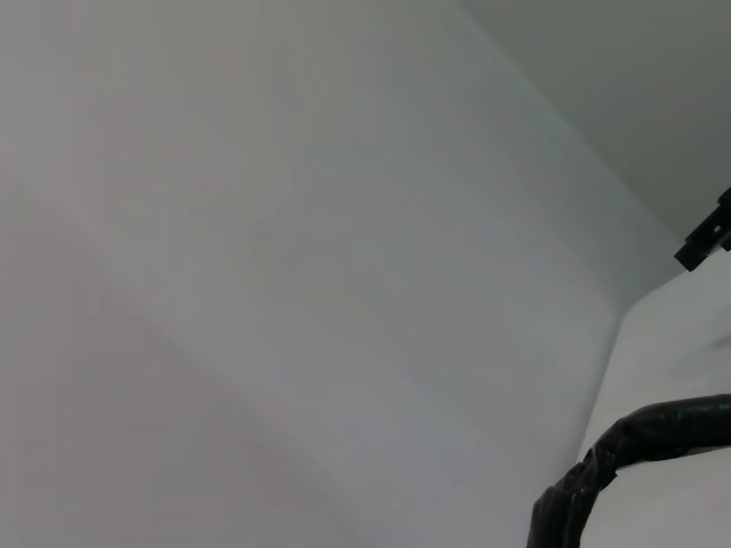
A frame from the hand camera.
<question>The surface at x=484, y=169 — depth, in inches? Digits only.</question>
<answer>28.0</answer>
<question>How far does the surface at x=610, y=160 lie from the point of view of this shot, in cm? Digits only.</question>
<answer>81.7</answer>
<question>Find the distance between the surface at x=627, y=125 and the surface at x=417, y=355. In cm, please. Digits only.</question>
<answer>42.3</answer>
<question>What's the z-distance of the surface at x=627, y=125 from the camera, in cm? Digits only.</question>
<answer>78.8</answer>
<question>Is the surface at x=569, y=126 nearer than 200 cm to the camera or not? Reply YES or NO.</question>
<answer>YES</answer>
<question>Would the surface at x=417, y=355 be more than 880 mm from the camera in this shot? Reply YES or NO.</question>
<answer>NO</answer>
